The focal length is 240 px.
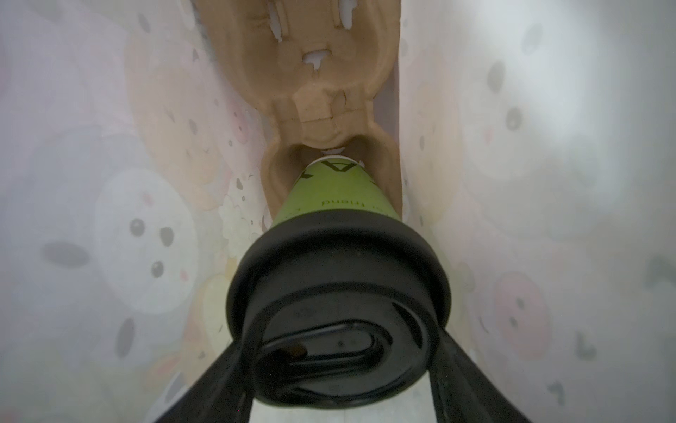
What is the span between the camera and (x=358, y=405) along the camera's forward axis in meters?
0.091

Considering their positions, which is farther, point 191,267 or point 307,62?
point 307,62

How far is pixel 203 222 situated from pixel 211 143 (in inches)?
1.62

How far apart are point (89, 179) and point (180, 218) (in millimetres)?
34

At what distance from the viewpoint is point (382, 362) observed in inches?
3.20

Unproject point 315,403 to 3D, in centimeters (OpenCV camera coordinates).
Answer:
(-1.0, 7.0, 8.9)

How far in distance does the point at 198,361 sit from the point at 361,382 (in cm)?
6.8

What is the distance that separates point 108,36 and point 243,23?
0.076m

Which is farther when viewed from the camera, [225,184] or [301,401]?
[225,184]

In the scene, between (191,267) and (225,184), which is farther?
(225,184)

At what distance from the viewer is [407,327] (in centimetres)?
7.4

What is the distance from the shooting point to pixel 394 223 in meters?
0.076

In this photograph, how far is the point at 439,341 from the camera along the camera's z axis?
80 millimetres

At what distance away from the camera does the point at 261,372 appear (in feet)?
0.259

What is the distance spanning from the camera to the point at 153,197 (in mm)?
87

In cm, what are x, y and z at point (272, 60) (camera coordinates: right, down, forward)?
(-4.2, -8.2, 14.5)

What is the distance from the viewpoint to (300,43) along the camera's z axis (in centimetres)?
14.1

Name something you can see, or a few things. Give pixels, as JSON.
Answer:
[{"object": "takeout coffee", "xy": [334, 197]}, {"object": "brown moulded-pulp cup carrier", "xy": [318, 91]}]
